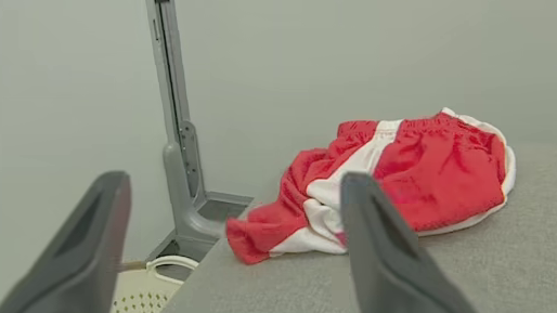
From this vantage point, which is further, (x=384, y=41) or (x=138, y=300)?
(x=384, y=41)

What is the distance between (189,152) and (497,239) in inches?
29.55

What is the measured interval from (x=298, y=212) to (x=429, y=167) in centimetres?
10.6

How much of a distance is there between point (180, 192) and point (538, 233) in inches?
25.72

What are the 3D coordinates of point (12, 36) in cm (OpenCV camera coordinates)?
(-31.2, -14.2, 58.9)

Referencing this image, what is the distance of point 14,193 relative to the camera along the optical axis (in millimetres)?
610

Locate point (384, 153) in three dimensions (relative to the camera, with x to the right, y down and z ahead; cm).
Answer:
(8.6, -0.3, 45.3)

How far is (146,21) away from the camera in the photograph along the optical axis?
84.3cm

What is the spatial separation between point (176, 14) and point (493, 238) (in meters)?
0.743

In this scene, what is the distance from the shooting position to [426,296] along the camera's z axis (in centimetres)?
8.1

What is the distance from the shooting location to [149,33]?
85.1 cm

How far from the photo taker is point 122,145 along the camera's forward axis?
2.657 feet

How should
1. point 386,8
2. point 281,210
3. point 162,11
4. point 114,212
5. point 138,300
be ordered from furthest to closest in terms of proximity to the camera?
point 162,11, point 386,8, point 138,300, point 281,210, point 114,212

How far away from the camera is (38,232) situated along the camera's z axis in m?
0.651

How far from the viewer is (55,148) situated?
0.670m

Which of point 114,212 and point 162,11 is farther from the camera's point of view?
point 162,11

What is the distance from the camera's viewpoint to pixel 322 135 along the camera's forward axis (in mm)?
980

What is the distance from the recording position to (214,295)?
1.288 ft

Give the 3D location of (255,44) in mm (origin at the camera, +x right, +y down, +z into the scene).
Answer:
(-43, -200, 955)

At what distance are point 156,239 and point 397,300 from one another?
883mm

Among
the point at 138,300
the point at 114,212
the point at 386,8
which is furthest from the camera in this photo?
the point at 386,8

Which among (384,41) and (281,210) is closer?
(281,210)

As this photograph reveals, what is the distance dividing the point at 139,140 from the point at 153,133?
0.042 meters
